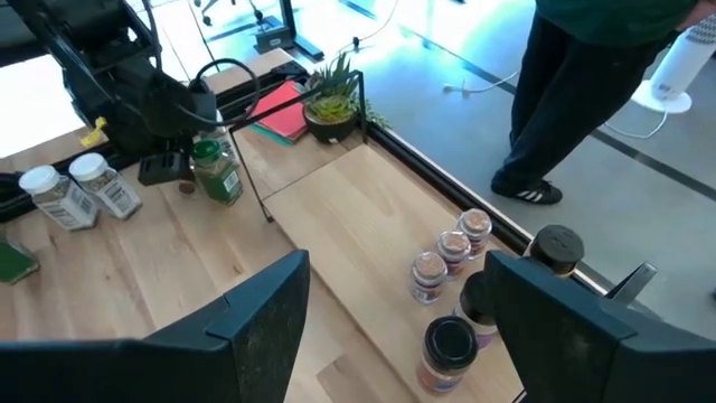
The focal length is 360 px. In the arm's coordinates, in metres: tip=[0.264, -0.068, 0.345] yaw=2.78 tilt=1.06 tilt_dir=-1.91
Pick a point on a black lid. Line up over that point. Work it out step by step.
Black lid: pixel (451, 340)
Going straight down, the gripper lands: below the image
Error right in the image ≈ 0.050 m
Error up in the image ≈ 0.050 m
Image right, in the arm's axes = (cos(yaw), sin(yaw)) = (cos(2.78), sin(2.78)) = (-0.935, 0.354)
Image up, in the arm's axes = (-sin(yaw), cos(yaw)) = (-0.354, -0.935)
Move = error right × image right + error up × image up = 0.050 × (-0.935, 0.354) + 0.050 × (-0.354, -0.935) = (-0.064, -0.029) m
New position = tip + move = (0.264, -0.068) + (-0.064, -0.029) = (0.200, -0.097) m
Length of the move = √((-0.064)² + (-0.029)²) = 0.070 m
Already lined up (within 0.02 m)? 0.070 ≥ 0.02, so no
